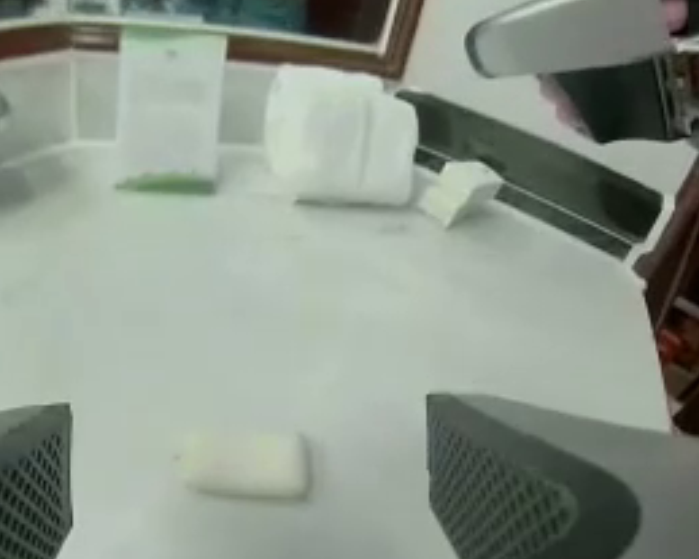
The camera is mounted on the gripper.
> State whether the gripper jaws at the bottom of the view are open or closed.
open
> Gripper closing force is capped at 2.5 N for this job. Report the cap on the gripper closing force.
The gripper closing force is capped at 2.5 N.
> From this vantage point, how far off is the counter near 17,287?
21.1 cm or so.
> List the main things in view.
white work surface, small cream block, white-and-green packet, bulky white object, small white box-like object, dark panel, gripper jaws
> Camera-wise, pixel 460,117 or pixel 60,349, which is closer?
Pixel 60,349, by the look of it.
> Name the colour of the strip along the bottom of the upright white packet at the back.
green
